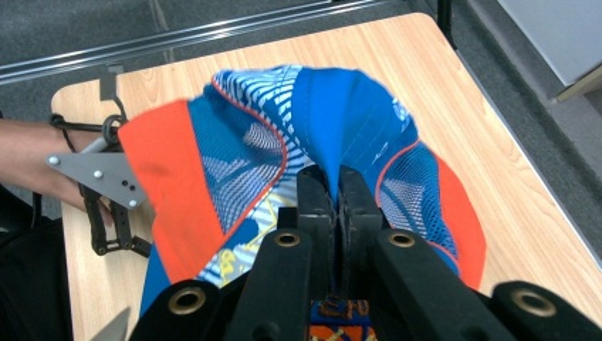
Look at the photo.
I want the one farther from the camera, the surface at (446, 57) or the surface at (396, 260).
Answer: the surface at (446, 57)
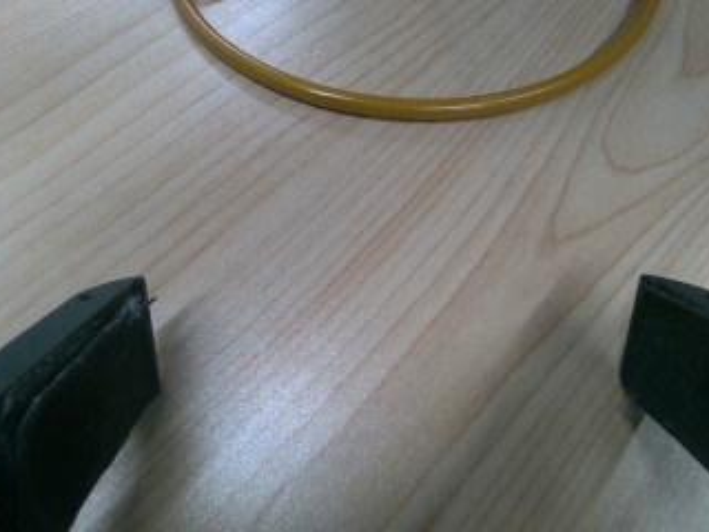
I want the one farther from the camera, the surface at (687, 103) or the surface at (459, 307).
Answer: the surface at (687, 103)
